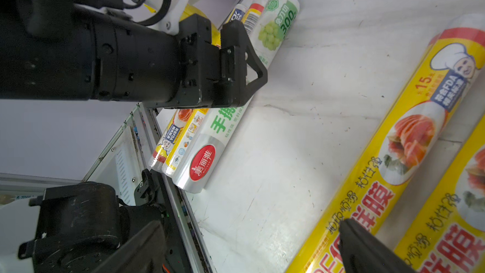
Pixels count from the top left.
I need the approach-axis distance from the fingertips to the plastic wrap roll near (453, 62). Approx. 9.1 centimeters
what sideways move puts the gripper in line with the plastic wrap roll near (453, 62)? Right: 16.2 centimeters
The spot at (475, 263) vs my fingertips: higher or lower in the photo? Lower
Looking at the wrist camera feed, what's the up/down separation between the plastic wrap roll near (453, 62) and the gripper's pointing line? Up: 6.4 centimeters
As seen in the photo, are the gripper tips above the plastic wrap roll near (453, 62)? No
